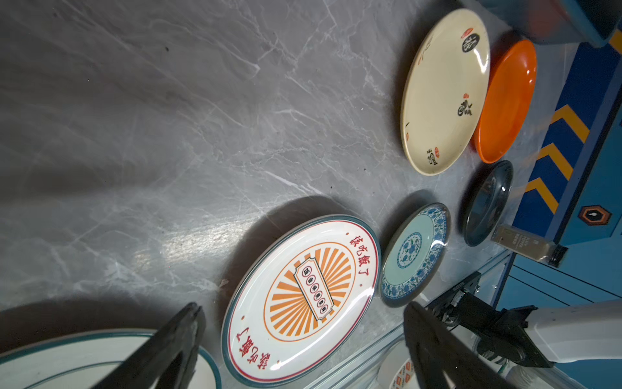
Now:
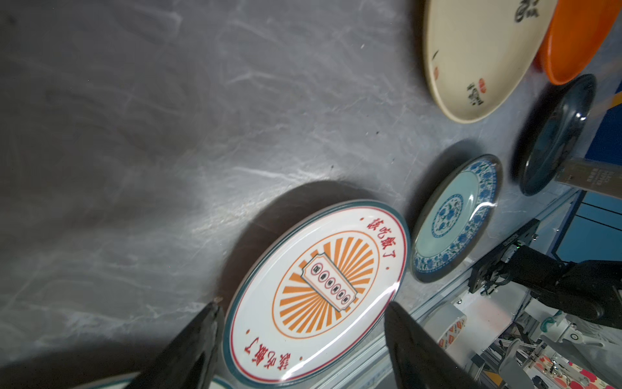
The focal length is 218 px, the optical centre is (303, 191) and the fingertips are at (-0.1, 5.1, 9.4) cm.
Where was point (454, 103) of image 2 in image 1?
[418, 160]
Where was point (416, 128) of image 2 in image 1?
[391, 172]
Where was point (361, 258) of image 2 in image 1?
[341, 271]
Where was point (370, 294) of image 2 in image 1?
[344, 309]
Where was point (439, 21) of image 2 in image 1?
[411, 104]
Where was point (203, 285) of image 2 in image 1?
[218, 265]
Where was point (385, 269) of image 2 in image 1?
[358, 285]
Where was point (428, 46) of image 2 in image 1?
[403, 117]
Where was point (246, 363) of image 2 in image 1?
[235, 351]
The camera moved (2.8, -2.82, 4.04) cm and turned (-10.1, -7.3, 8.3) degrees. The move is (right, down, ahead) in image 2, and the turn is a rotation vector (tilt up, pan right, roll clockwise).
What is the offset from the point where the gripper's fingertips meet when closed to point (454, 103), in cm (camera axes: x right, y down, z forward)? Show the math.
Match in image 1: (418, 160)
Lens distortion: small
Corrected for the turn = (418, 160) rotated by (10.1, 7.3, -8.3) degrees = (454, 94)
Disparity in y = 94 - 103 = -9 px, too small to triangulate
Depth ~ 17.8 cm
Right of the camera ~ 12.4 cm
Down from the camera ~ -6.7 cm
Offset = (right, down, depth) - fingertips = (12.4, -6.7, 17.8) - (-0.1, 5.1, 9.4) = (12.5, -11.8, 8.4) cm
Would closing now pinch that exact spot? no
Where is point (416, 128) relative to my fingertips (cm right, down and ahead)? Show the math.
Match in image 1: (391, 172)
Lens distortion: small, but non-square pixels can throw off triangulation
Depth ~ 18.3 cm
Right of the camera ~ 9.5 cm
Down from the camera ~ -4.9 cm
Offset = (right, down, depth) - fingertips = (9.5, -4.9, 18.3) - (-0.1, 5.1, 9.4) = (9.6, -10.0, 8.9) cm
Would closing now pinch that exact spot? no
